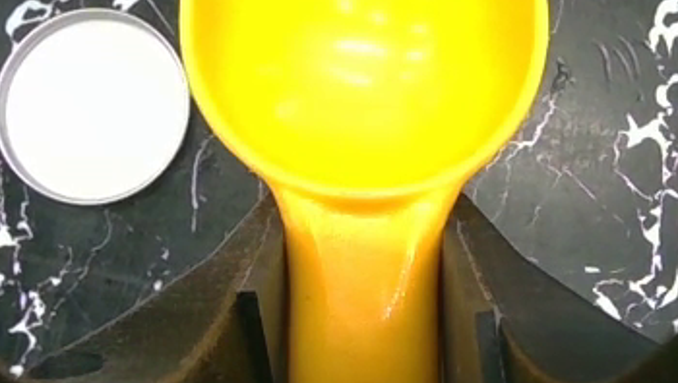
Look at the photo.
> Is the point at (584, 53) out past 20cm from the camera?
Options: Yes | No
Yes
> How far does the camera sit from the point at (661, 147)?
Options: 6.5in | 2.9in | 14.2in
14.2in
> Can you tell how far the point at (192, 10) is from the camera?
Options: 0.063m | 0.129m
0.129m
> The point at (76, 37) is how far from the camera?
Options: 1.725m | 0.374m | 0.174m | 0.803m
0.374m
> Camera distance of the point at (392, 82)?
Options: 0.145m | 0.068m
0.145m
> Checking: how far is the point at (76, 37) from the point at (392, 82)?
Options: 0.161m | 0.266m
0.266m
